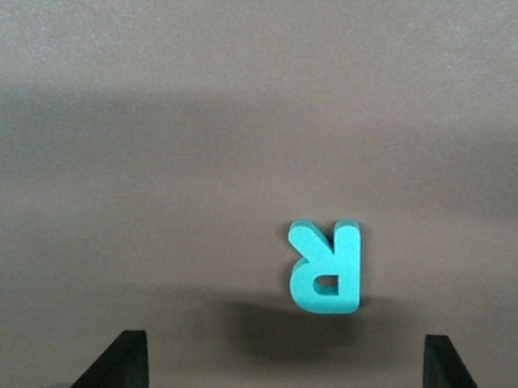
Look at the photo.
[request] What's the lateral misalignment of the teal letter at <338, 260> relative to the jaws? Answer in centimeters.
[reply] It's 1.8 cm to the right.
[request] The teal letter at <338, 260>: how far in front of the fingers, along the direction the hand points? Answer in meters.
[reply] 0.005 m more.
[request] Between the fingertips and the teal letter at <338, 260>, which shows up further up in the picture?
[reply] In the picture, the teal letter at <338, 260> appears further up.
